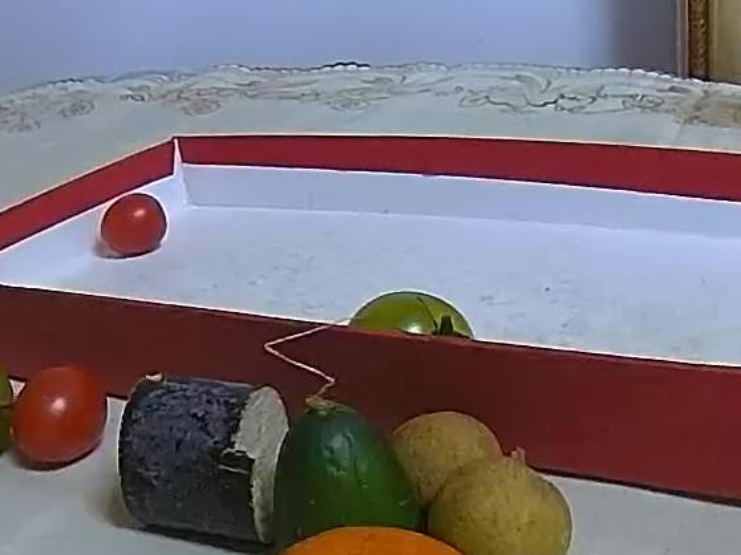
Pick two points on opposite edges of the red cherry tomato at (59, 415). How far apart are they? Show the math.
Real span ~ 2.6 cm
Edges: (59, 367), (59, 465)
Apparent span = 465 - 367 = 98 px
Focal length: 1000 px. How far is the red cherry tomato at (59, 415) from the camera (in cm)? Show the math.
Distance from the camera = focal length * real span / apparent span = 1000 * 2.6 / 98 = 26.5 cm
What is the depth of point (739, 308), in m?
0.313
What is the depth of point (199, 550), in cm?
21.8
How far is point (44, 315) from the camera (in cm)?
28.4
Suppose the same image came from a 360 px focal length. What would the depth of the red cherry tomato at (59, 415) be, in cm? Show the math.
Distance from the camera = focal length * real span / apparent span = 360 * 2.6 / 98 = 9.6 cm
